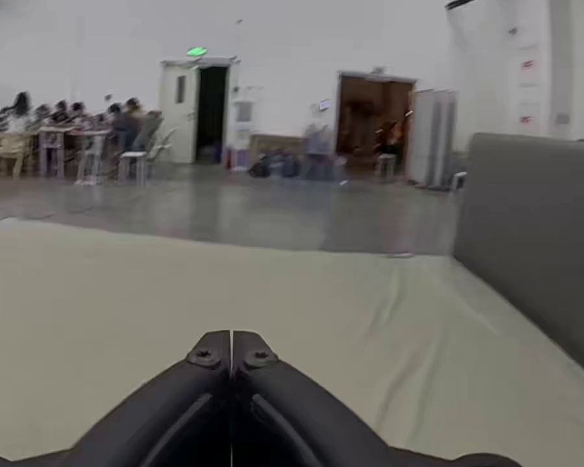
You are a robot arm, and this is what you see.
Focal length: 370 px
The difference in camera distance, pixel (260, 211) minus pixel (56, 449), is 369 centimeters.
Along the camera's viewing axis, pixel (375, 384) is 70 centimeters out.
In the real scene, pixel (127, 318) and pixel (53, 171) are separated by 550 centimeters, point to point.
Measured from the camera, pixel (426, 182) is 658 centimeters away.
The camera sees pixel (0, 228) at a depth of 121 centimeters.
From pixel (56, 449) to pixel (260, 211) it is 373 centimeters.
